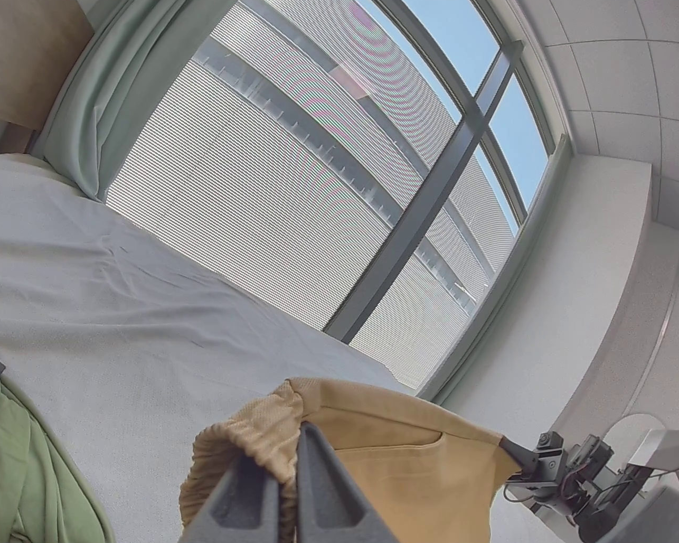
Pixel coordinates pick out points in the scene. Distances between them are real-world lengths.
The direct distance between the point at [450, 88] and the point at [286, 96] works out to 108.9 centimeters.
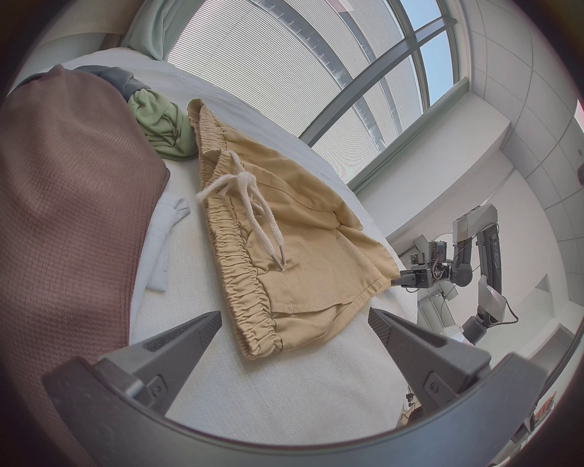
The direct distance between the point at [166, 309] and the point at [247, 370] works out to 6.6 centimeters.
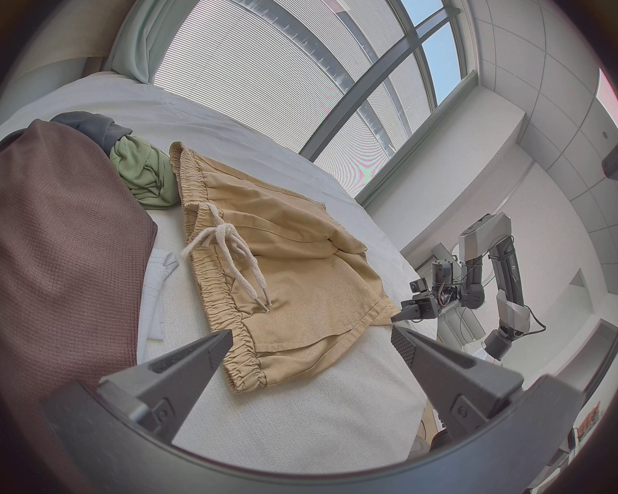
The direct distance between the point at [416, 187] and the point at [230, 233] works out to 222.2 centimeters.
